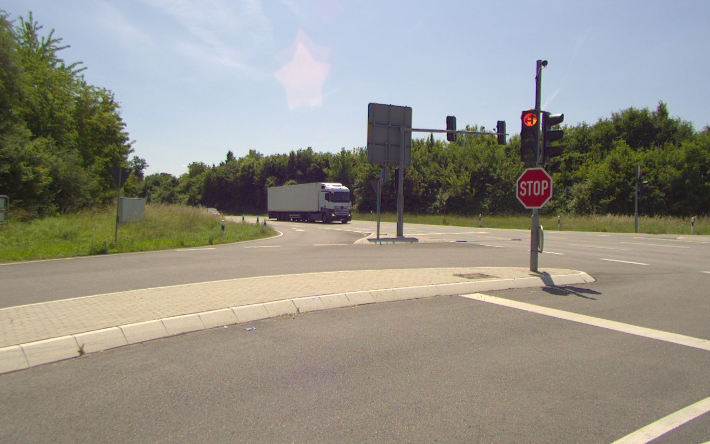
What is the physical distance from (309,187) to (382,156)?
26.2 metres

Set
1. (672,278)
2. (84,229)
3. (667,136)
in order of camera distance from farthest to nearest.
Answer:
(667,136) > (84,229) > (672,278)

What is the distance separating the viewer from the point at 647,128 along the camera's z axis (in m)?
55.9

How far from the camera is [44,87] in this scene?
2216 cm

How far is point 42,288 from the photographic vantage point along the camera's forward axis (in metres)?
8.42

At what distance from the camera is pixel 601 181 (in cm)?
4992

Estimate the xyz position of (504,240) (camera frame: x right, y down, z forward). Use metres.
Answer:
(6.55, 0.77, 22.04)

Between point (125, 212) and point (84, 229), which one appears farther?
point (125, 212)

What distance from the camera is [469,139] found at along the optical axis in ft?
204

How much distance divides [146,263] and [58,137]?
13945mm

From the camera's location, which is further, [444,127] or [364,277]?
[444,127]

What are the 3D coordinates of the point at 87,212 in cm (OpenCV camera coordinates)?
(-1136, -35, 1965)

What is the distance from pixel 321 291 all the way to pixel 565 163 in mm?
55435

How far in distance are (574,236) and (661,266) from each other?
1204 centimetres

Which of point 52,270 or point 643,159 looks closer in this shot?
point 52,270

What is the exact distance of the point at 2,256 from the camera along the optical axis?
1249cm

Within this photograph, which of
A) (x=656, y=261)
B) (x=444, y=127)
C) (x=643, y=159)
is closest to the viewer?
(x=656, y=261)

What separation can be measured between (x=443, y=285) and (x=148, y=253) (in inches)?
379

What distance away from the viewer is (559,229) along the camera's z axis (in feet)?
101

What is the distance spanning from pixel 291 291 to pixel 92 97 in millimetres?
22783

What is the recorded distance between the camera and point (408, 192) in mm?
62243

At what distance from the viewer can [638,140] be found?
5522cm

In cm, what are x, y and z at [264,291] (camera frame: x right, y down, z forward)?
(-144, 104, 756)
